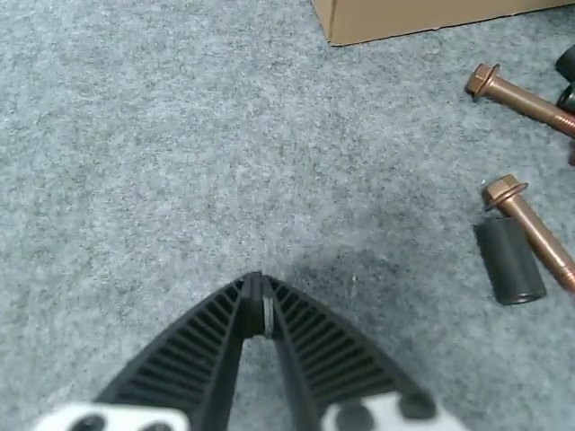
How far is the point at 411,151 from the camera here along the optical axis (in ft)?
0.685

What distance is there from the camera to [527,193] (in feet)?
0.651

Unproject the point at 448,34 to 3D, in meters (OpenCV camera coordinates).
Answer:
(0.098, -0.109, 0.246)

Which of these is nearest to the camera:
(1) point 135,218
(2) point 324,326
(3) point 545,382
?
(2) point 324,326

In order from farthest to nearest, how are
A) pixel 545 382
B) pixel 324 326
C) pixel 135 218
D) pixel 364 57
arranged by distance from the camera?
1. pixel 364 57
2. pixel 135 218
3. pixel 545 382
4. pixel 324 326

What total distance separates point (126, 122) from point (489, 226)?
0.185m

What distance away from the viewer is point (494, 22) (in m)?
0.251

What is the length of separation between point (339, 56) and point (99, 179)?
0.489ft

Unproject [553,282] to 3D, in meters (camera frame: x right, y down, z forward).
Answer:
(0.118, 0.030, 0.179)

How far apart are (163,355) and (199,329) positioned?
1.3 cm

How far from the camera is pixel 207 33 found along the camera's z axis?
0.806 ft

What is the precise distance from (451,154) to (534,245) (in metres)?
0.058

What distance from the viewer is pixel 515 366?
164 mm

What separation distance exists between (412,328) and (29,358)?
15.7cm

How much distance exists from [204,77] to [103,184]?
0.270ft

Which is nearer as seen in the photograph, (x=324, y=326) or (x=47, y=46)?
(x=324, y=326)

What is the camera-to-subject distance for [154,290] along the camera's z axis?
17.6 centimetres

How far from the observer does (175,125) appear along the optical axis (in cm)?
21.5

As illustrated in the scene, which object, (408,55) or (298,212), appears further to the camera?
(408,55)

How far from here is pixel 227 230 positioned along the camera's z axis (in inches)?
7.43

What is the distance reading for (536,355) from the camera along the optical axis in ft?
0.543

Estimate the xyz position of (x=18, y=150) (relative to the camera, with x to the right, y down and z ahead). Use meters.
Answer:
(-0.136, -0.033, 0.206)

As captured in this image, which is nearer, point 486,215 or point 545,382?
point 545,382
